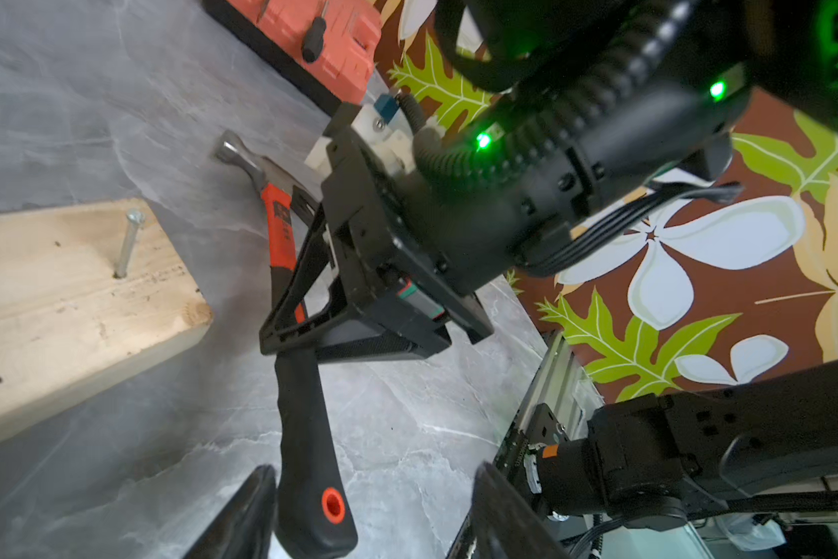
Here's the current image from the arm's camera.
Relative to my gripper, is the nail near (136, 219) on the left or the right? left
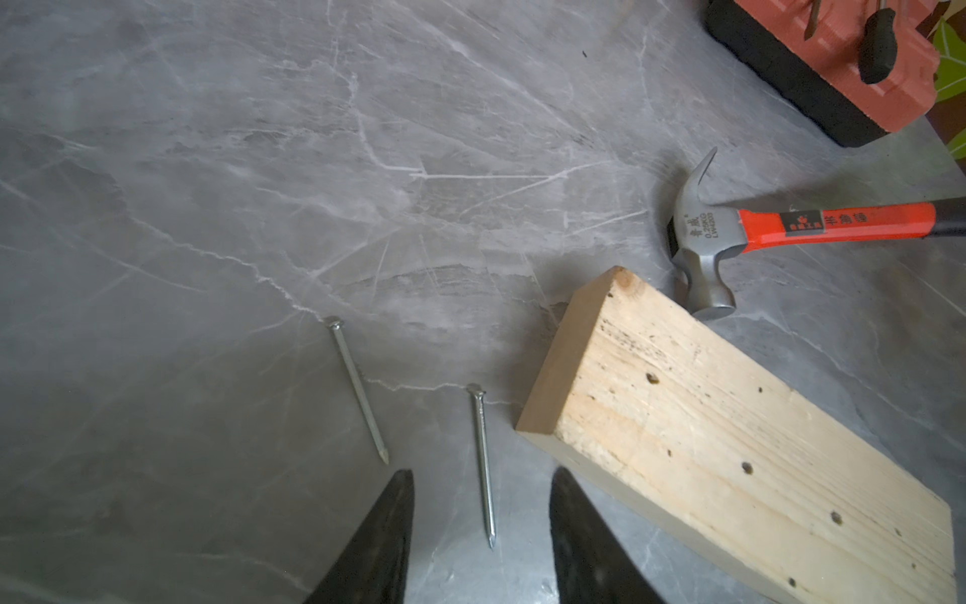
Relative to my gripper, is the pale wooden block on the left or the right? right
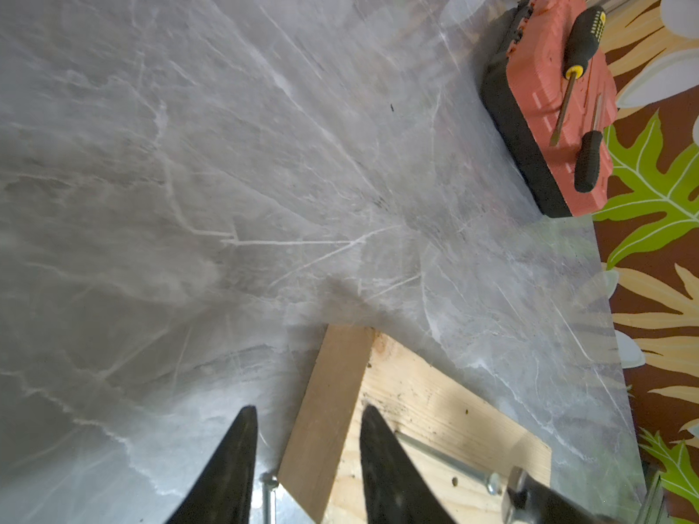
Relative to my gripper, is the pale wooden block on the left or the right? right
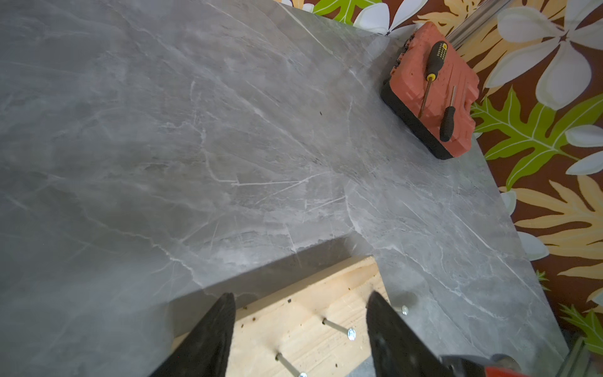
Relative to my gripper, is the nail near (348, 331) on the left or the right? right
